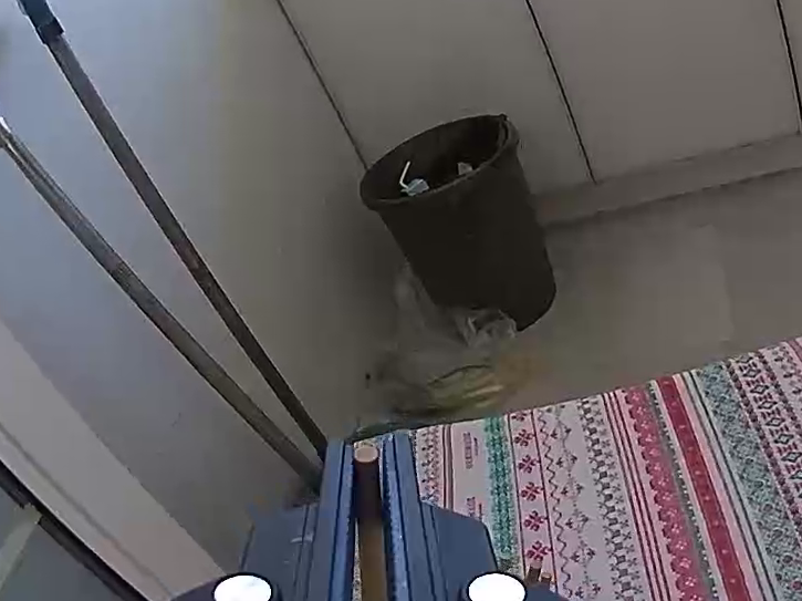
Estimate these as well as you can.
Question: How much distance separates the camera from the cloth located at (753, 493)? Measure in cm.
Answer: It's about 39.7 centimetres away.

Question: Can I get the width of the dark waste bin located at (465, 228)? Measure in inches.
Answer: 8.4 inches wide.

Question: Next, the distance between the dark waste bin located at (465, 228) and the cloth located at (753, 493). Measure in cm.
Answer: approx 63.1 centimetres

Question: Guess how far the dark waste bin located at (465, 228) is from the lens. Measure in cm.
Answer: The dark waste bin located at (465, 228) sits about 97.2 centimetres away.

